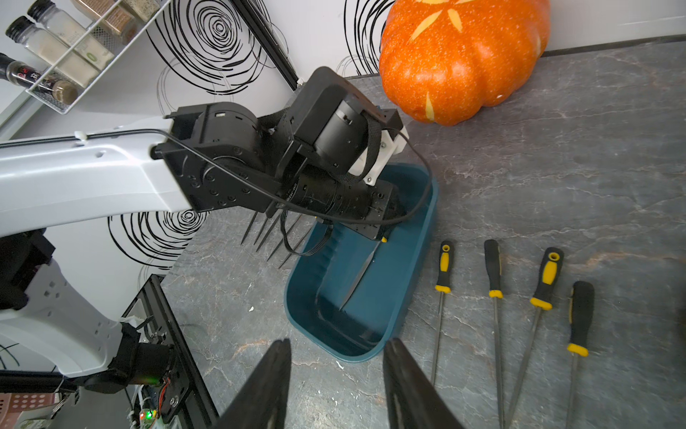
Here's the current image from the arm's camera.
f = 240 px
What's the z-distance of point <457, 48> from the camera? (in inches)
Answer:
12.1
Need depth of point <605, 59> from the camera. (in inches)
Answer:
13.0
Relative to point <338, 144>, how far back does point <199, 256> sit? (in inches)
Answer:
16.7
Tell me the distance from the camera to point <567, 52>. (in inches)
Answer:
14.6
Tell me the distance from the camera to point <136, 67>. (in inches)
Answer:
22.4
